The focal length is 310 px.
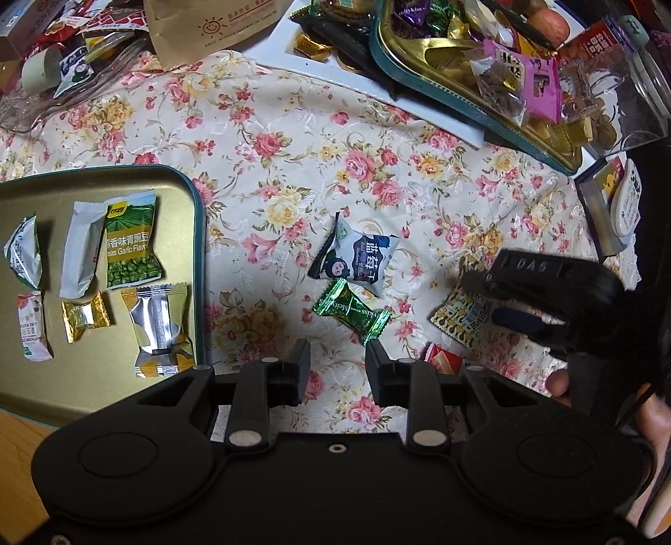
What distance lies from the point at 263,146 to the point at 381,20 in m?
0.149

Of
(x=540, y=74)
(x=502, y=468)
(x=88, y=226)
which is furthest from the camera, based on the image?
(x=540, y=74)

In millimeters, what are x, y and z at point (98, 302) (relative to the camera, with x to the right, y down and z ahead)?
(-186, 22, 189)

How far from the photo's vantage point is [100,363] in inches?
7.65

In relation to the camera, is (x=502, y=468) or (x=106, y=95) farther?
(x=106, y=95)

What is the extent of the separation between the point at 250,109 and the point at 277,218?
96 mm

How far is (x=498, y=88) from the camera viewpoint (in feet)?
0.678

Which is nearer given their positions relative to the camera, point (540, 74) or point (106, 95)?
point (106, 95)

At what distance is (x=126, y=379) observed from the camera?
7.87 inches

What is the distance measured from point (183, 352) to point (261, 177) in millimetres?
149

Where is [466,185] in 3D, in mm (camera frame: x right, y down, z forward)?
(123, -84, 277)

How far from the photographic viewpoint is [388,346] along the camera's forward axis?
252 millimetres

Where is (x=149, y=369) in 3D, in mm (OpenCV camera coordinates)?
(-147, 74, 202)

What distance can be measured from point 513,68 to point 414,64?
0.114 meters

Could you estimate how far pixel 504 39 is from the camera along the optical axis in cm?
21.5

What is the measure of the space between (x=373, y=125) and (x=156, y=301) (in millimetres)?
229

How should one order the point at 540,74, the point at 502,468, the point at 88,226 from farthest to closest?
1. the point at 540,74
2. the point at 88,226
3. the point at 502,468

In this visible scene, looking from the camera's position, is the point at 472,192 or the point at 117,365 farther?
the point at 472,192

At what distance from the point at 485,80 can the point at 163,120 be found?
0.273 metres

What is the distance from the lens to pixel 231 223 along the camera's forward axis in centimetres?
22.9

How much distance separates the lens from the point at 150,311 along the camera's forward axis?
0.637ft

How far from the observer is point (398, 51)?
198 millimetres

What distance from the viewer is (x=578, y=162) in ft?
0.923
